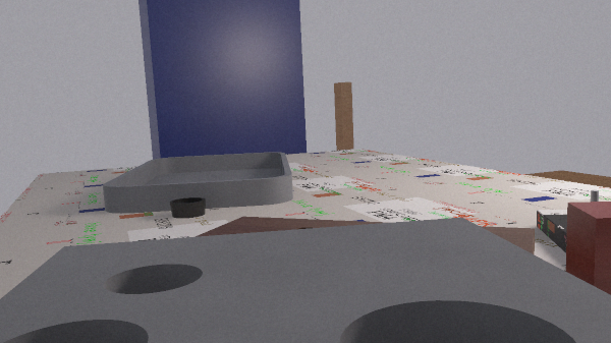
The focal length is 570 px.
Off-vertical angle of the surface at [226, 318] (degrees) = 90
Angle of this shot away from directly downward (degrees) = 83
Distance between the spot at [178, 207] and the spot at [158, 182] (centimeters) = 25
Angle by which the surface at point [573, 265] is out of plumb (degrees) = 0
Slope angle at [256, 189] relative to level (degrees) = 90
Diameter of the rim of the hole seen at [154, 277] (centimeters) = 2
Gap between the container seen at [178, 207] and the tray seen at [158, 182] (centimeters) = 1
